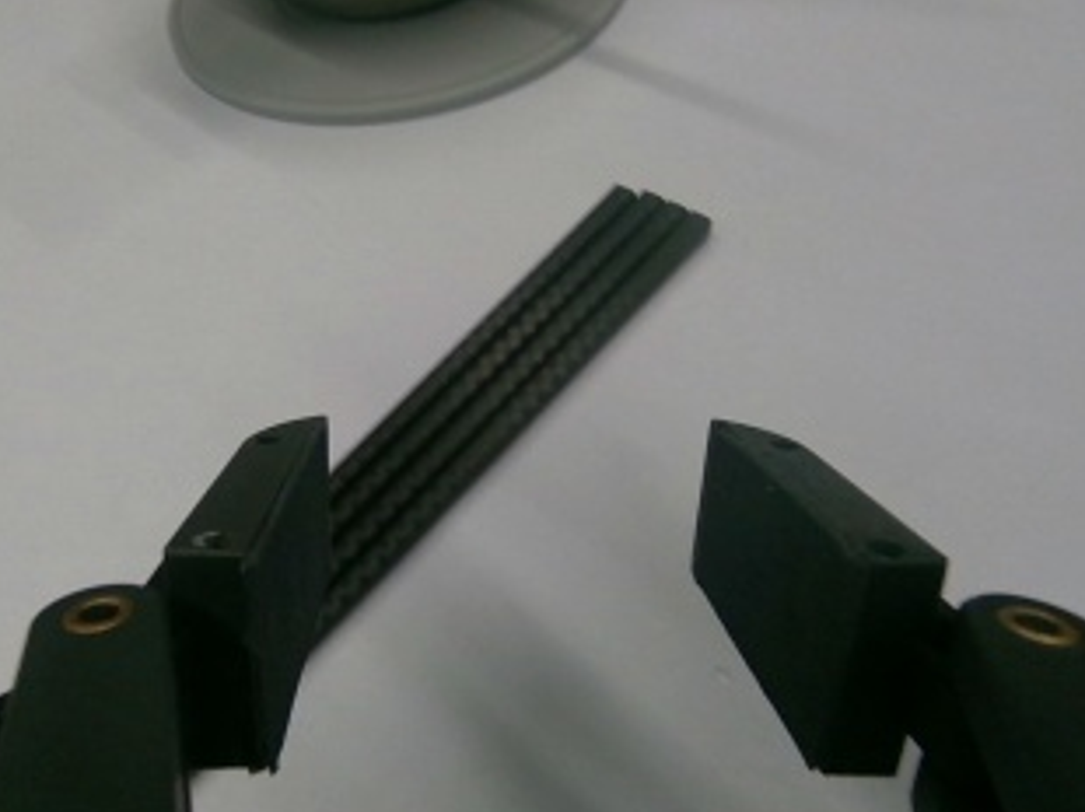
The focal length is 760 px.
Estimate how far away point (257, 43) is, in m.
0.245
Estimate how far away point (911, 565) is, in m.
0.066
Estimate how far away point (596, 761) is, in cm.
12.5
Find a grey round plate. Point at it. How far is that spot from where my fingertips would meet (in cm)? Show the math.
Where the fingertips would meet: at (500, 460), depth ≈ 11.2 cm
Grey round plate: at (302, 68), depth ≈ 23.5 cm
Forward = object depth - fingertip depth = 23.5 - 11.2 = 12.3 cm
Right of the fingertips ≈ -5.1 cm
Down from the fingertips ≈ -11.4 cm
Total distance = sqrt(forward^2 + right^2 + down^2) = sqrt(12.3^2 + (-5.1)^2 + (-11.4)^2) = 17.5 cm
